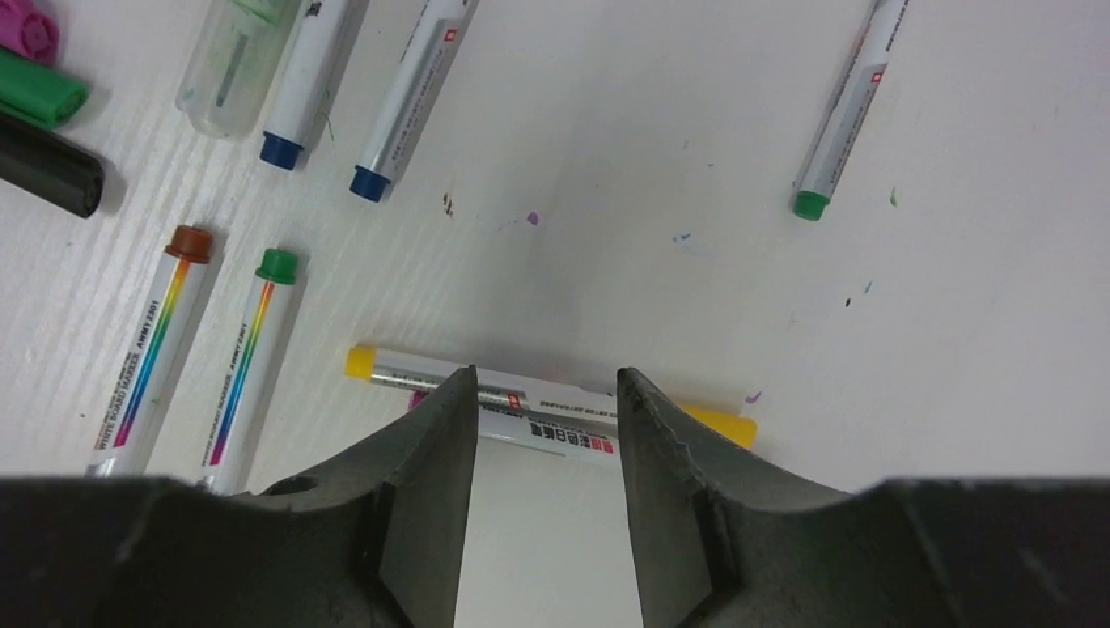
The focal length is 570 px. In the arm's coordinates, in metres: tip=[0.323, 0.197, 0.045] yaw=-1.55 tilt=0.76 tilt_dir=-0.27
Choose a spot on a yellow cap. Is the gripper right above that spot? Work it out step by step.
Yellow cap: pixel (364, 353)
Where the gripper would land: (518, 349)
Error right in the image ≈ -0.047 m
Error up in the image ≈ 0.004 m
Image right, in the arm's axes = (cos(yaw), sin(yaw)) = (cos(-1.55), sin(-1.55)) = (0.021, -1.000)
Image up, in the arm's axes = (-sin(yaw), cos(yaw)) = (1.000, 0.021)
Move = error right · image right + error up · image up = -0.047 · (0.021, -1.000) + 0.004 · (1.000, 0.021) = (0.003, 0.047) m
Target = tip + move = (0.323, 0.197) + (0.003, 0.047) = (0.326, 0.244) m
Distance to move = √(0.003² + 0.047²) = 0.047 m
Lined up (within 0.02 m)? 0.047 ≥ 0.02, so no
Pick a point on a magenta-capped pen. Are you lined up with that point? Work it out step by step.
Magenta-capped pen: pixel (29, 29)
Where the gripper would land: (518, 349)
Error right in the image ≈ -0.116 m
Error up in the image ≈ 0.085 m
Image right, in the arm's axes = (cos(yaw), sin(yaw)) = (cos(-1.55), sin(-1.55)) = (0.021, -1.000)
Image up, in the arm's axes = (-sin(yaw), cos(yaw)) = (1.000, 0.021)
Move = error right · image right + error up · image up = -0.116 · (0.021, -1.000) + 0.085 · (1.000, 0.021) = (0.083, 0.118) m
Target = tip + move = (0.323, 0.197) + (0.083, 0.118) = (0.406, 0.315) m
Distance to move = √(0.083² + 0.118²) = 0.144 m
Lined up (within 0.02 m)? 0.144 ≥ 0.02, so no
